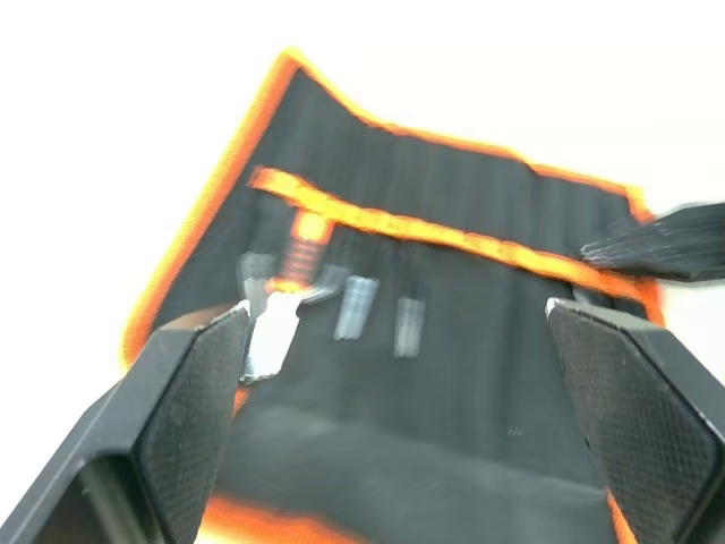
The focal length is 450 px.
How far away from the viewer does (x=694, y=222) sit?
188 mm

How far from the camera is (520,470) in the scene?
6.10 inches

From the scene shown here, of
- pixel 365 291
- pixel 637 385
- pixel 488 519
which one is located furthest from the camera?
pixel 365 291

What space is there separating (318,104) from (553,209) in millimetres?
129

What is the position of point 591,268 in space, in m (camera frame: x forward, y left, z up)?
(0.202, -0.105, 0.001)

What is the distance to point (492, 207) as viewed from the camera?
21.5 cm

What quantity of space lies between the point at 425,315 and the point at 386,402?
0.131ft

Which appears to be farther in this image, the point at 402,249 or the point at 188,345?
the point at 402,249

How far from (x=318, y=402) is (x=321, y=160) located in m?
0.114

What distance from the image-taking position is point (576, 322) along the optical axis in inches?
3.62

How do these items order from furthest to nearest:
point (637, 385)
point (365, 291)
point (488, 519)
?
1. point (365, 291)
2. point (488, 519)
3. point (637, 385)

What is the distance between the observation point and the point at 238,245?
0.184 metres

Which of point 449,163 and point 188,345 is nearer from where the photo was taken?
point 188,345

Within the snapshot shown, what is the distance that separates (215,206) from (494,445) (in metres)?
0.143

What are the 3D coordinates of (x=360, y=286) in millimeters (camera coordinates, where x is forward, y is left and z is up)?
(189, 0, -7)

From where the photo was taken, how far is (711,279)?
18.0cm

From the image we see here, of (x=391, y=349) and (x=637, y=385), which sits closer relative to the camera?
(x=637, y=385)

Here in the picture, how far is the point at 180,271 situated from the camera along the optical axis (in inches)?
6.64

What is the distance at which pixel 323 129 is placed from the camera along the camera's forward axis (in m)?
0.223

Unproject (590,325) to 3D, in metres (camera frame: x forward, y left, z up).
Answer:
(0.085, -0.044, -0.011)

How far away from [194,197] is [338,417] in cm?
10.5

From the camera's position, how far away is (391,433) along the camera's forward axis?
0.160 m

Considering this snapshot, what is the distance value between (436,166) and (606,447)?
169 millimetres
